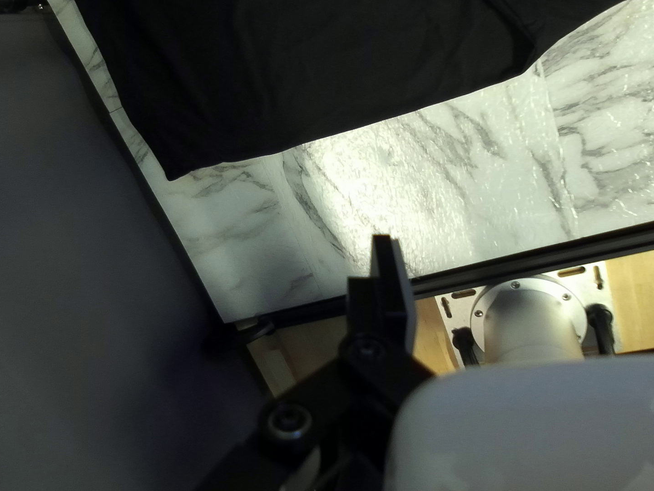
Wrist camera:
How far apart, point to point, are point (x=265, y=242) and point (x=382, y=448) in inches? Round it.
Approximately 21 in

How far apart, point to point, are point (x=395, y=99) and point (x=275, y=409) in inches? Round it.
Approximately 18 in

How far apart, point to point, are point (x=310, y=252) and point (x=417, y=57) in inches? Round it.
Approximately 10 in

